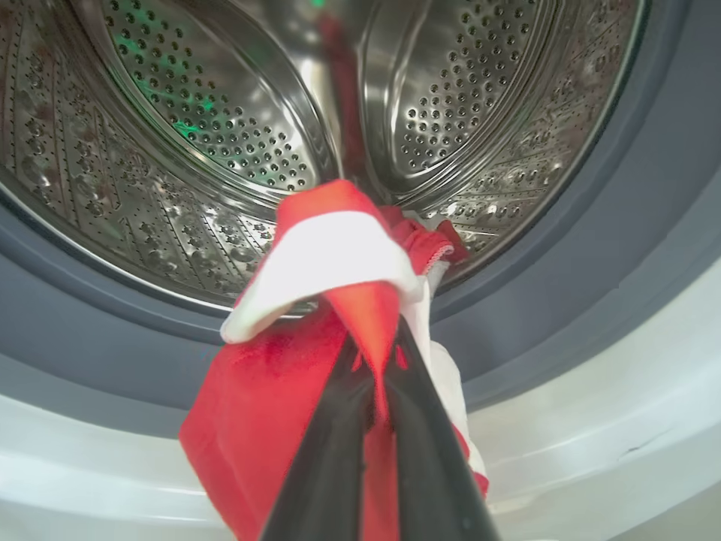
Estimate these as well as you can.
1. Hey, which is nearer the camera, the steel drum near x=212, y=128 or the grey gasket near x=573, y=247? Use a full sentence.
Between the steel drum near x=212, y=128 and the grey gasket near x=573, y=247, the one that comes first in depth is the grey gasket.
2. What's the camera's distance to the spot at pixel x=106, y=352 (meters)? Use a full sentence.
The z-distance from the camera to the spot at pixel x=106, y=352 is 0.19 meters.
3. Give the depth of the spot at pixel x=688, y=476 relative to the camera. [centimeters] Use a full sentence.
Measured from the camera, the spot at pixel x=688, y=476 is 20 centimeters away.
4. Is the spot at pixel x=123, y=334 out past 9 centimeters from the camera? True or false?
True.
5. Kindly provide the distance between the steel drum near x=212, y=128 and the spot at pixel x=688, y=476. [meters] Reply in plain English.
Straight-line distance, the steel drum near x=212, y=128 to the spot at pixel x=688, y=476: 0.51 meters.
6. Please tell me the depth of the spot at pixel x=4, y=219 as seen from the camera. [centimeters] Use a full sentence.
The camera is separated from the spot at pixel x=4, y=219 by 18 centimeters.
